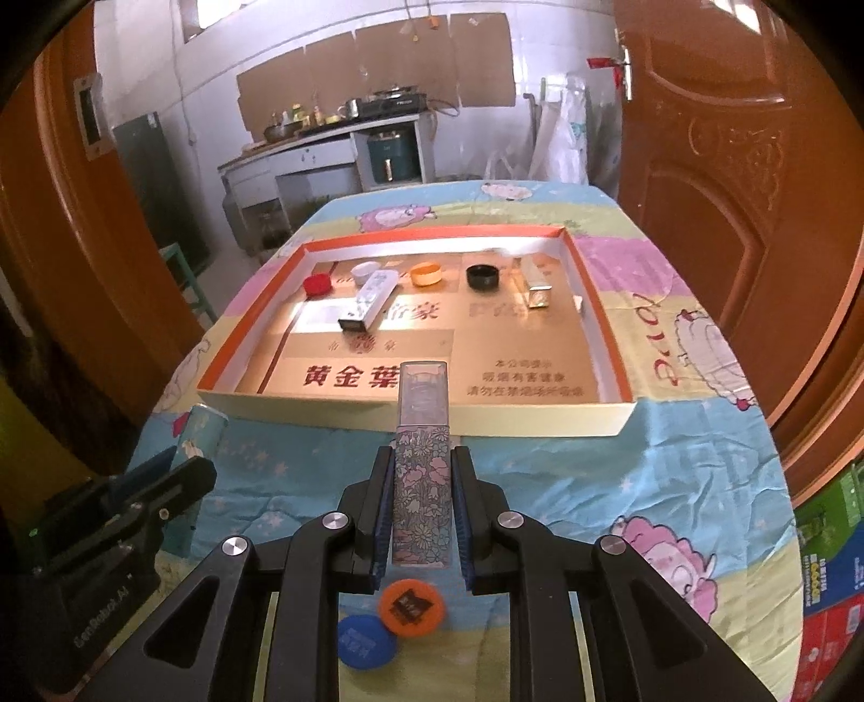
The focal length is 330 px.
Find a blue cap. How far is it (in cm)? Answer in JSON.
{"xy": [366, 640], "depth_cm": 11.2}
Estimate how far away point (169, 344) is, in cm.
27.7
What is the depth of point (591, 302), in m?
0.234
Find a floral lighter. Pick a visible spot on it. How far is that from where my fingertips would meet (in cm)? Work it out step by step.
Where the fingertips would meet: pixel (429, 461), depth ≈ 12.9 cm
Floral lighter: pixel (422, 476), depth ≈ 11.0 cm
Forward = object depth − fingertip depth = 11.0 − 12.9 = -1.9 cm
Right of the fingertips ≈ -0.3 cm
Down from the fingertips ≈ 0.0 cm
Distance = √(forward² + right² + down²) = √((-1.9)² + (-0.3)² + 0.0²) = 1.9 cm
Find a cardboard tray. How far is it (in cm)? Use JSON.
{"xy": [486, 424], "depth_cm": 18.4}
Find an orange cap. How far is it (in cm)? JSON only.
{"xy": [412, 602], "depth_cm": 12.5}
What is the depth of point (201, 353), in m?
0.291
